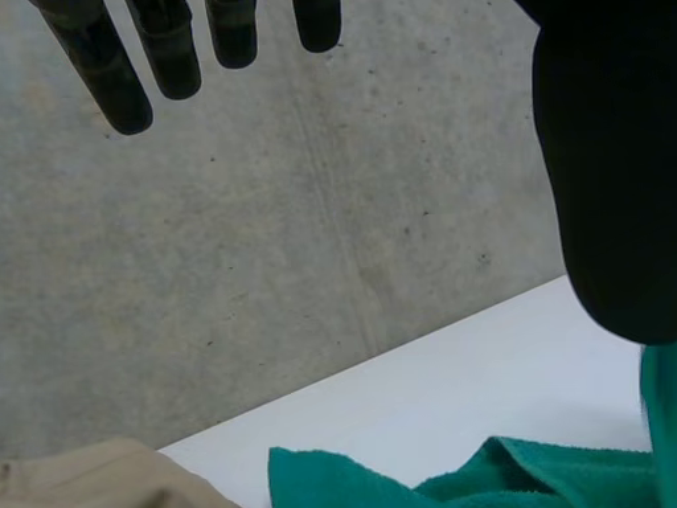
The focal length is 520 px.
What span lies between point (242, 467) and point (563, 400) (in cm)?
30.9

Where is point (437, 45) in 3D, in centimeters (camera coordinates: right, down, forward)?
(14.5, -30.7, 76.2)

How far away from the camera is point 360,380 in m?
0.66

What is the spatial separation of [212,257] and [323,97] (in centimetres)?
26.1

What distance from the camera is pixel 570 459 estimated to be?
1.087ft

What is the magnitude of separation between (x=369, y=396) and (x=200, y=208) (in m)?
0.30

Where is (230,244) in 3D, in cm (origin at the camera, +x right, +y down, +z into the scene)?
(-13.7, -1.3, 65.8)

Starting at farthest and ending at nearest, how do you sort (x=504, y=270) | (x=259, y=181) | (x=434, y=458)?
(x=504, y=270) → (x=259, y=181) → (x=434, y=458)

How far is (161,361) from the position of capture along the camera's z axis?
629 millimetres

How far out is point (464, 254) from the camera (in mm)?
783

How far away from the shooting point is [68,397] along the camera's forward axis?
59.3 cm

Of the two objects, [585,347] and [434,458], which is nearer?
[434,458]

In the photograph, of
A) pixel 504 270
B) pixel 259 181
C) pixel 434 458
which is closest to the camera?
pixel 434 458

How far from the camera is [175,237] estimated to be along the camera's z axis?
633 mm

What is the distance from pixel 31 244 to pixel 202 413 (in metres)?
0.28

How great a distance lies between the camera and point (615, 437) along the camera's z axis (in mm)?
379

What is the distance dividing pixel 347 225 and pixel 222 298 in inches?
7.62

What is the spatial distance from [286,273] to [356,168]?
0.17 meters

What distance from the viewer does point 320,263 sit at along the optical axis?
0.70 metres

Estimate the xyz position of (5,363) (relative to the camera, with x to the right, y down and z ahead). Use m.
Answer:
(-0.370, 0.121, 0.570)

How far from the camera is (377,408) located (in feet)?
1.81

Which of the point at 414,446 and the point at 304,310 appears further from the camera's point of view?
the point at 304,310
